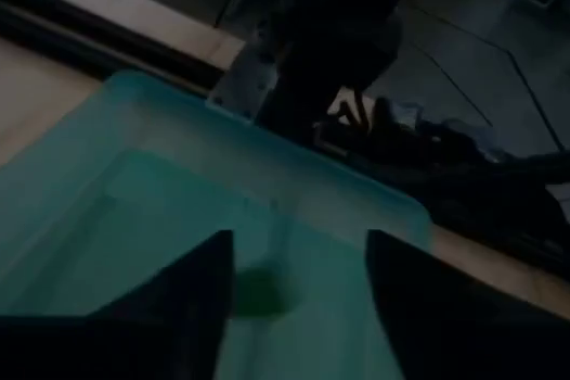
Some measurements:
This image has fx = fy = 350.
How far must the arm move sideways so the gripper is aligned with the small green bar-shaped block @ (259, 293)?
1.8 centimeters left.

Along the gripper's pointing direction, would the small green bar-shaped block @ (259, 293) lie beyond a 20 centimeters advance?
No.

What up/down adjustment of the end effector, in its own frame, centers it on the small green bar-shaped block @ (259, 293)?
10.4 centimeters down.

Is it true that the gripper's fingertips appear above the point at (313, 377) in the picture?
Yes.

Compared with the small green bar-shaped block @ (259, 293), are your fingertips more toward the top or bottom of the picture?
Top.

